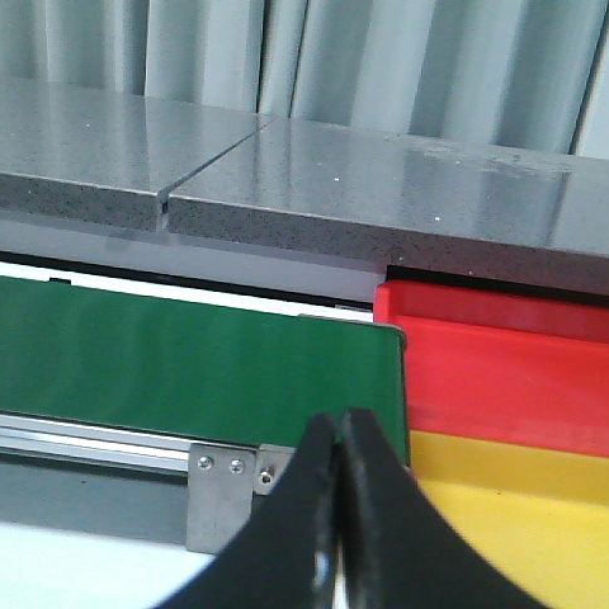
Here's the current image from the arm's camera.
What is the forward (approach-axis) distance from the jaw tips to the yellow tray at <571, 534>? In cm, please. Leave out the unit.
20.1
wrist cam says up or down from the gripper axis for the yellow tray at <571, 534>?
down
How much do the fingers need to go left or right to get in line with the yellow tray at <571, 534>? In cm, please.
right: 13.3
